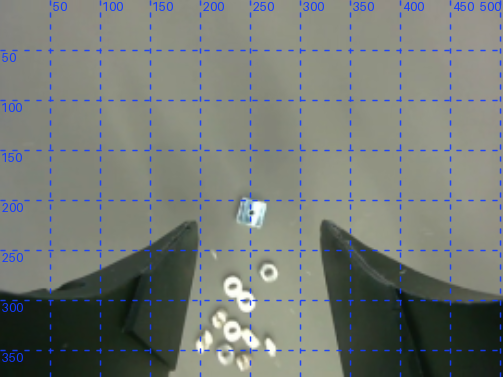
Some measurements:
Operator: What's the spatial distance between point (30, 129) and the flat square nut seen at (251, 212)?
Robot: approx 0.172 m
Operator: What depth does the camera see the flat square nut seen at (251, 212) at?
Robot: Roughly 0.241 m.
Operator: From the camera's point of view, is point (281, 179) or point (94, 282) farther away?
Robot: The farther one is point (281, 179).
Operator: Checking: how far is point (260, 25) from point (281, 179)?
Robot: Somewhere around 0.121 m.
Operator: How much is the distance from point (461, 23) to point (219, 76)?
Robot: Straight line: 0.209 m.
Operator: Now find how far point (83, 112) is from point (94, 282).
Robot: It comes to 0.190 m.
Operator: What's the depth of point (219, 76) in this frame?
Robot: Roughly 0.234 m from the viewpoint.
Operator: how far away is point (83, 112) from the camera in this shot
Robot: That's 0.223 m.
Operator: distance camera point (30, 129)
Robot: I'd estimate 0.219 m.
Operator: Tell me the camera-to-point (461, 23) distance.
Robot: It's 0.257 m away.
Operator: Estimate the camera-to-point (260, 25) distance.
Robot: Around 0.236 m.
